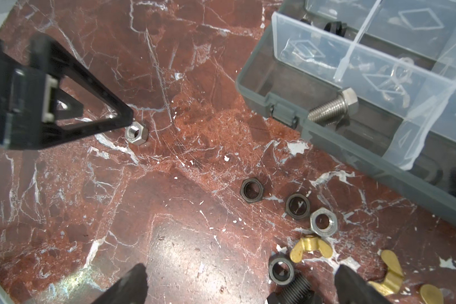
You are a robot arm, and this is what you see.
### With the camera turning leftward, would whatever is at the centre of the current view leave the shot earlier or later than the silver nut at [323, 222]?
later

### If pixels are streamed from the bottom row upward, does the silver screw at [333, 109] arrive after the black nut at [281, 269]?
yes

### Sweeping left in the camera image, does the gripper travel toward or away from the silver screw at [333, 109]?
away from

